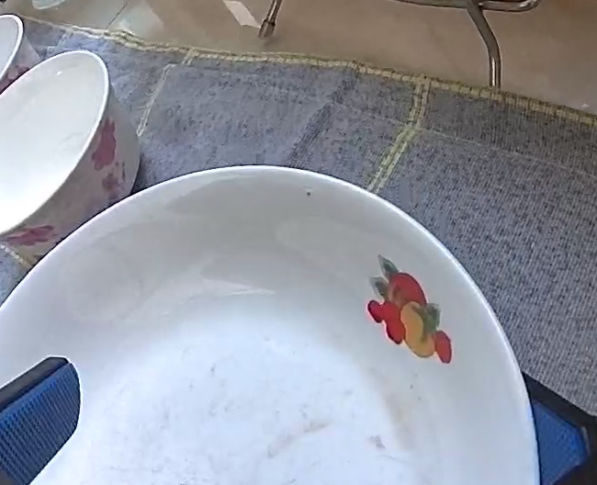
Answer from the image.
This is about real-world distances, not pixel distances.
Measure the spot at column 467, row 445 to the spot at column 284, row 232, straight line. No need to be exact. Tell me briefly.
Approximately 66 millimetres.

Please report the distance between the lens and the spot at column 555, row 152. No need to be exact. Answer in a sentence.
It's roughly 241 millimetres from the lens.

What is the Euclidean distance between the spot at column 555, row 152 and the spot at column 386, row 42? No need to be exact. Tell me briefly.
103 millimetres or so.

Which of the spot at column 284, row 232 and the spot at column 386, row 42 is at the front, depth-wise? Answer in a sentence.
The nearer one is the spot at column 284, row 232.

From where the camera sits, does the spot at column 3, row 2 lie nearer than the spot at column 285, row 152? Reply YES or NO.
NO

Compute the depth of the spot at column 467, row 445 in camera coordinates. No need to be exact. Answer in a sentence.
I'd estimate 120 millimetres.

